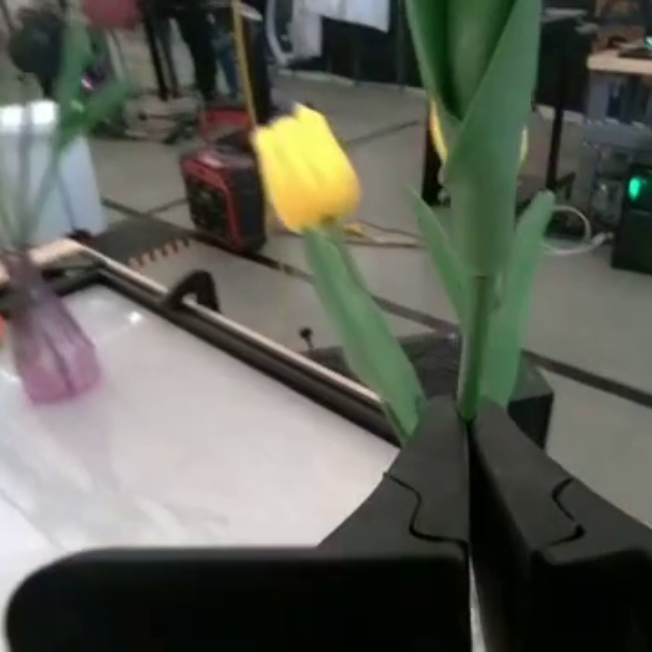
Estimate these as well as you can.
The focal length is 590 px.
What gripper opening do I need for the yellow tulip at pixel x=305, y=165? approximately 3.4 cm
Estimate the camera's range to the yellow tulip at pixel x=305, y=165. approximately 21.8 cm
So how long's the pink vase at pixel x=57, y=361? approximately 13.4 cm
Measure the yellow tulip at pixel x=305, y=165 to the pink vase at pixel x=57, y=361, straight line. approximately 43.7 cm
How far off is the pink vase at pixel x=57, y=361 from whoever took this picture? approximately 53.5 cm
